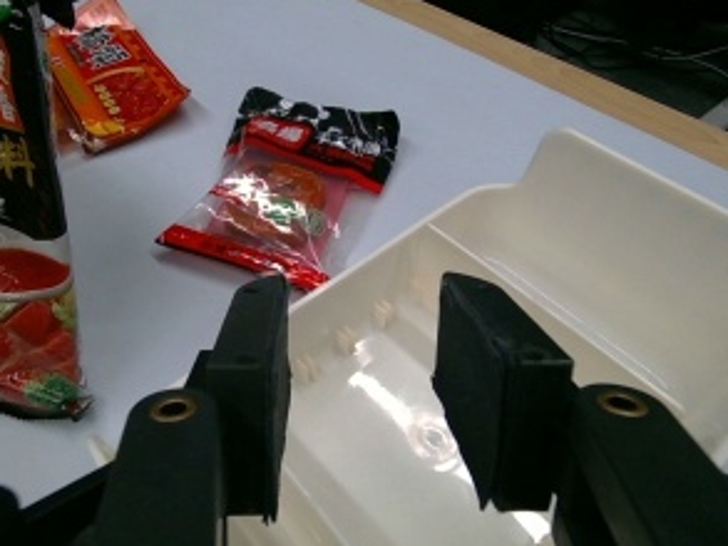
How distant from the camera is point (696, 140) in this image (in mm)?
423

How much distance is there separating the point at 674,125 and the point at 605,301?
0.772 ft

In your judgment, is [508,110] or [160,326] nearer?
[160,326]

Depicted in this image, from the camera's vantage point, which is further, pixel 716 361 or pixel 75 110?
pixel 75 110

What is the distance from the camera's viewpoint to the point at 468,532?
22.2 cm

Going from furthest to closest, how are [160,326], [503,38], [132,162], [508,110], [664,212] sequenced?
[503,38] > [508,110] > [132,162] > [160,326] > [664,212]

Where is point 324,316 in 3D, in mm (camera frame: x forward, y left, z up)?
(245, 19, -20)

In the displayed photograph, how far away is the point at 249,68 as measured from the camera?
1.453ft

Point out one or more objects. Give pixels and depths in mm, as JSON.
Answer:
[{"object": "orange-red packet", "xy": [115, 78], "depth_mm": 412}, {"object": "cream two-compartment box", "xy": [662, 232], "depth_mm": 241}]

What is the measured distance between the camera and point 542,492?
7.6 cm

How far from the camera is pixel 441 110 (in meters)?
0.412

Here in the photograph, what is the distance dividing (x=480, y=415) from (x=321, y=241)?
0.238 metres

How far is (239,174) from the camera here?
0.327 meters

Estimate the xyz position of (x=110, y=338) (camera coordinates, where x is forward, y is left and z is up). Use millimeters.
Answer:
(274, 134, -35)

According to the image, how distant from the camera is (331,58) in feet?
1.493

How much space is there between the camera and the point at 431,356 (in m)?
0.272

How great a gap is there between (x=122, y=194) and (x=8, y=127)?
6.30 inches

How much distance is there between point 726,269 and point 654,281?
0.029m
